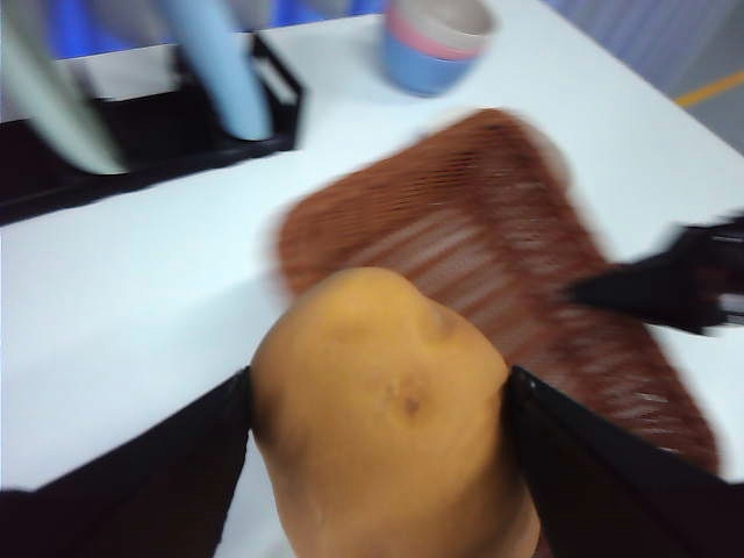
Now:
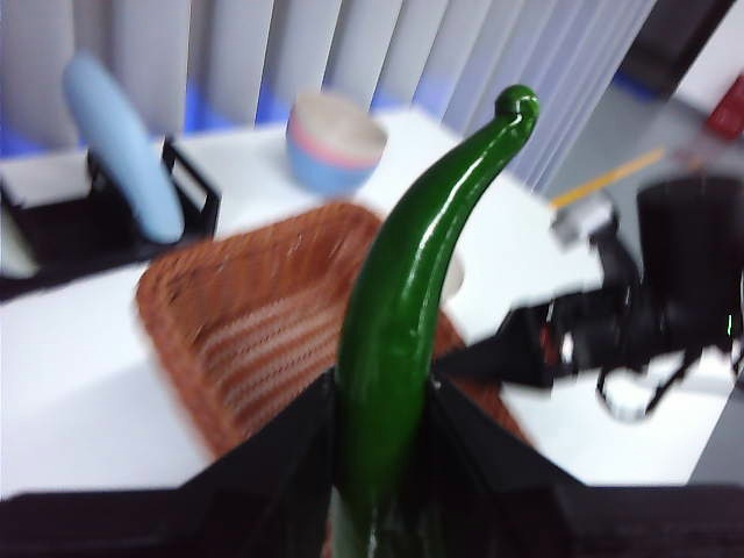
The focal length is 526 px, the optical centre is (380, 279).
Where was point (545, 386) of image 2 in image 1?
[700, 337]
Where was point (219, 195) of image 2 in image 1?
[308, 92]
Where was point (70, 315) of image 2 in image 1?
[158, 218]
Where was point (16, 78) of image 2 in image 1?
out of view
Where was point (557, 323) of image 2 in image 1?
[725, 258]
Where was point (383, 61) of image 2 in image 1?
out of view
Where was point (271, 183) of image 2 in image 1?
[361, 77]
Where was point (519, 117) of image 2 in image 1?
out of view
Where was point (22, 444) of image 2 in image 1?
[114, 348]
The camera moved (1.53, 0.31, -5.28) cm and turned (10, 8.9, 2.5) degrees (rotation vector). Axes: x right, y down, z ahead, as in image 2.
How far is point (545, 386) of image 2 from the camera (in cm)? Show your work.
Same point in image 1: (700, 337)
Lens distortion: small
Corrected for the turn = (700, 337) rotated by (-10, -8.9, -2.5) degrees = (609, 413)
Shift in x = 609 - 545 = 64 px
Pixels from centre = 609 - 380 = 229 px
Depth = (focal length * move right - pixels from centre * move ahead) / shift = (526 * 1.53 - 229 * (-5.28)) / 64 = (804.78 - (-1209.12)) / 64 = 2013.9 / 64 = 31.5 cm
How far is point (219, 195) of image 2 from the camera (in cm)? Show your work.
Same point in image 1: (308, 92)
Lens distortion: small
Corrected for the turn = (308, 92) rotated by (-10, -8.9, -2.5) degrees = (221, 191)
Shift in y = 191 - 195 = -4 px, too small to triangulate
Estimated depth ~ 61.0 cm
